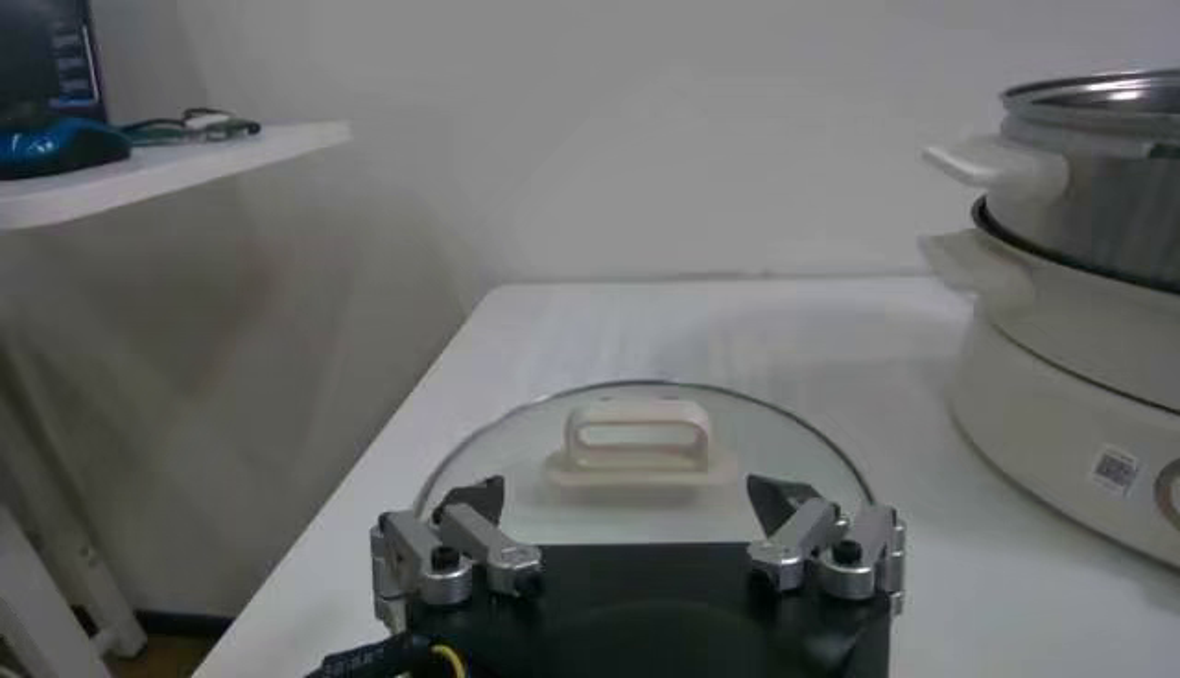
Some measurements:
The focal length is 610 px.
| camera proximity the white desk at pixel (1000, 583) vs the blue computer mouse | the white desk |
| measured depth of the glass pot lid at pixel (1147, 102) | 40.4cm |
